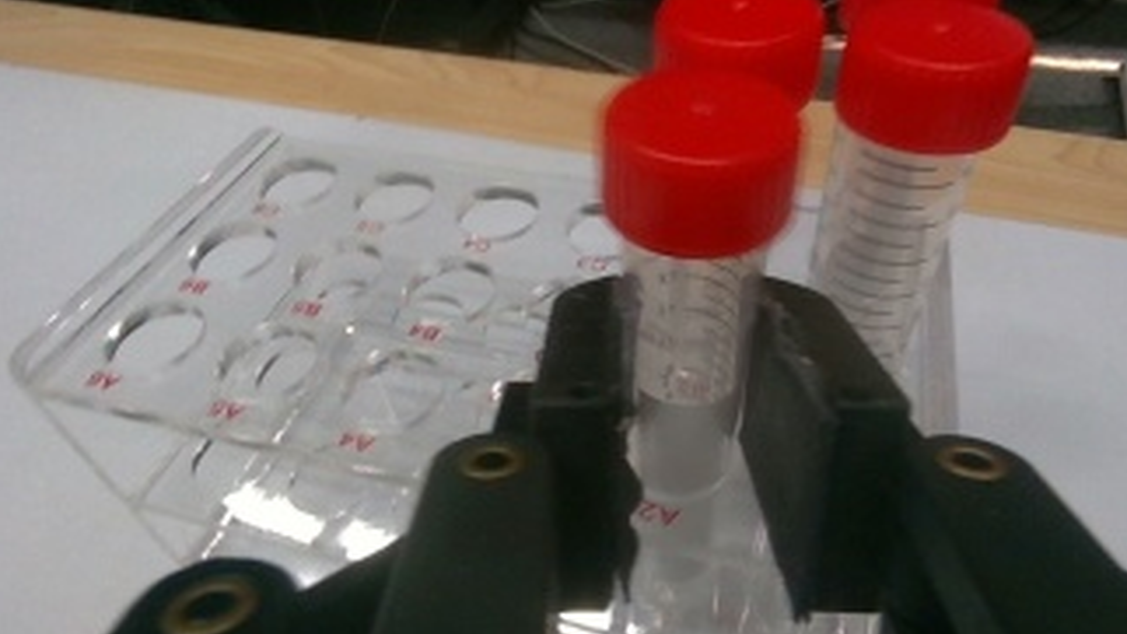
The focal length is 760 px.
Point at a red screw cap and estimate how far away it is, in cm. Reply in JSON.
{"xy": [740, 22], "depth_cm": 7.7}
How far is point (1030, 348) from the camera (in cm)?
21.7
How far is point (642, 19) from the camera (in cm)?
180.7
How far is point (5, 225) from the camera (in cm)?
27.9
